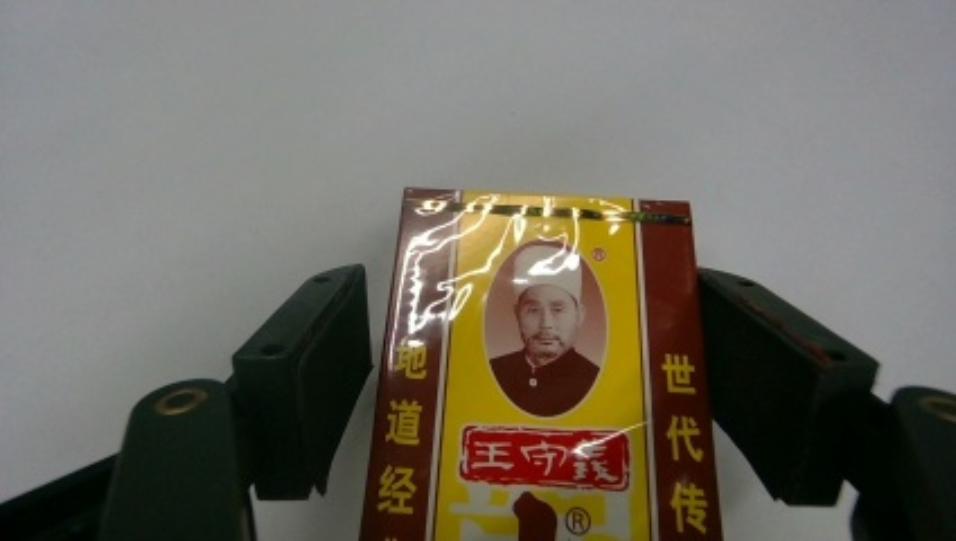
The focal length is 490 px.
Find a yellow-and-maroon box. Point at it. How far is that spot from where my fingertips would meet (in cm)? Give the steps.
Where the fingertips would meet: pixel (519, 303), depth ≈ 11.4 cm
Yellow-and-maroon box: pixel (542, 438), depth ≈ 8.3 cm
Ahead = object depth − fingertip depth = 8.3 − 11.4 = -3.1 cm
Right of the fingertips ≈ 0.1 cm
Down from the fingertips ≈ 2.1 cm
Total distance = √(ahead² + right² + down²) = √((-3.1)² + 0.1² + 2.1²) = 3.7 cm
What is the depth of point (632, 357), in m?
0.087
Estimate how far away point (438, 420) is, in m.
0.083
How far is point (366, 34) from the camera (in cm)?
14.4
